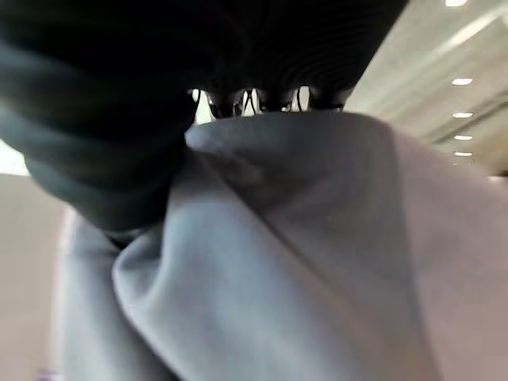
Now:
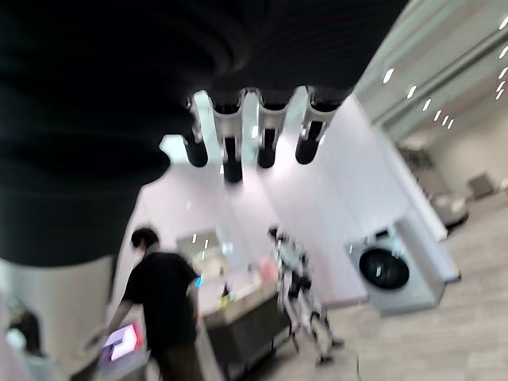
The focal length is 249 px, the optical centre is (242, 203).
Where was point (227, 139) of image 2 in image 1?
moved
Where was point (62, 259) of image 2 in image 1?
on the gripper
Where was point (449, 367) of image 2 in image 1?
out of view
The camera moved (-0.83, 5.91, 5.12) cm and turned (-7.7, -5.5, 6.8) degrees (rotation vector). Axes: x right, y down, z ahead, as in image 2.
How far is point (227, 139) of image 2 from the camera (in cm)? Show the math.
In image 1: it moved, so can't triangulate
Estimated depth ≈ 15.8 cm
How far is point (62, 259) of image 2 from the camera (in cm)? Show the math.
In image 1: it moves with the camera, so can't triangulate
Estimated depth ≈ 8.4 cm
